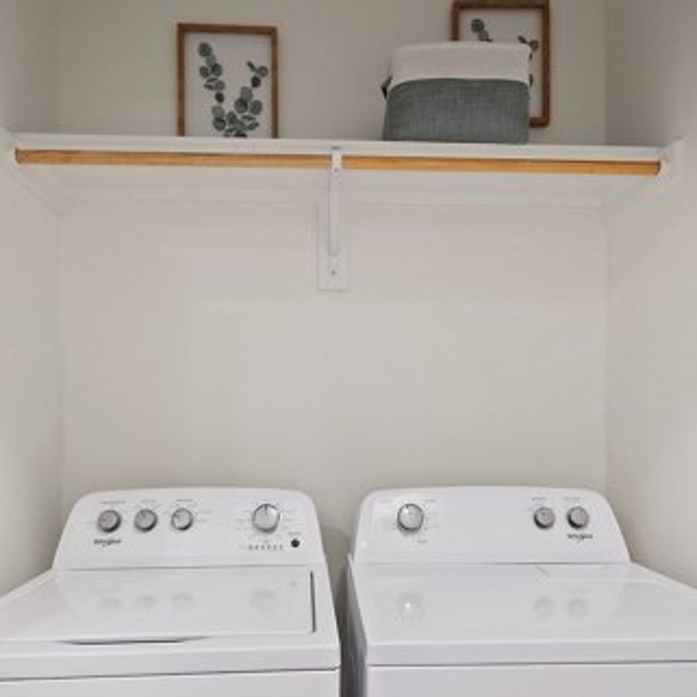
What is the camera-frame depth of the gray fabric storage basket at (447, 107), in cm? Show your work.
Edges: (384, 108), (529, 111)
Physical size across the view: about 32.2 cm
Size in the image = sqrt((529 - 384)^2 + (111 - 108)^2) = 145 px
Focal length: about 680 px
Distance = focal length * physical size / size in the image = 680 * 32.2 / 145 = 151.0 cm
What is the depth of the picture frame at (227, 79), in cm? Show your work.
Edges: (228, 24), (228, 138)
Physical size across the view: about 29.3 cm
Size in the image = 138 - 24 = 114 px
Distance = focal length * physical size / size in the image = 680 * 29.3 / 114 = 174.8 cm
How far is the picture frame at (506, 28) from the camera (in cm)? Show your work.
Edges: (532, 0), (532, 128)
Physical size across the view: about 34.3 cm
Size in the image = 128 - 0 = 128 px
Distance = focal length * physical size / size in the image = 680 * 34.3 / 128 = 182.2 cm
